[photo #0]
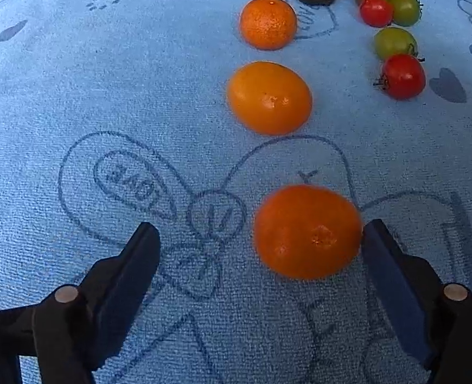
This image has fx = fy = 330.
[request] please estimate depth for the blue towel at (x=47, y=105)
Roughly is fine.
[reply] ~19 cm
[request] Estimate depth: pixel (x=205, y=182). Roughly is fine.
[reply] ~16 cm
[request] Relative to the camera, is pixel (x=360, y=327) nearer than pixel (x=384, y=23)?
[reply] yep
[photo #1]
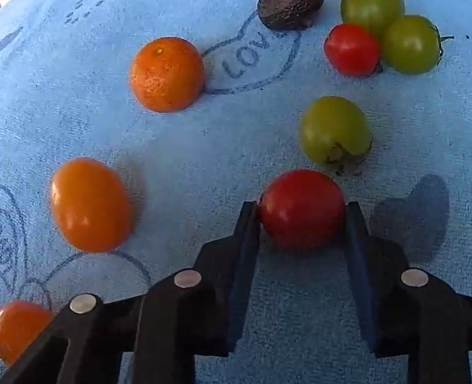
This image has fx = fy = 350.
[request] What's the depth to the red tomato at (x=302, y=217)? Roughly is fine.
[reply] ~12 cm
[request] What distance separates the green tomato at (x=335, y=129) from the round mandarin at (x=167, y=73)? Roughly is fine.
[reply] ~8 cm
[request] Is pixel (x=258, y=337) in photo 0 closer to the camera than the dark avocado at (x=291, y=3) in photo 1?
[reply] yep
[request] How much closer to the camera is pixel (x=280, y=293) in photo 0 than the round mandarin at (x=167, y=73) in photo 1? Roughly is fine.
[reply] 2 cm
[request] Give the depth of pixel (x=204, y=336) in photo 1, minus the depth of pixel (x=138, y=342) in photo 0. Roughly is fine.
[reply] -5 cm
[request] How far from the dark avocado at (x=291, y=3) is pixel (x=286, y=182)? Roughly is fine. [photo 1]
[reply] ~11 cm
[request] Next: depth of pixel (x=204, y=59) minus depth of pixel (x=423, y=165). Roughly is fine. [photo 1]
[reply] ~6 cm
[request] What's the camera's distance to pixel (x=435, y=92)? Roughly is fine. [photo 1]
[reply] ~14 cm
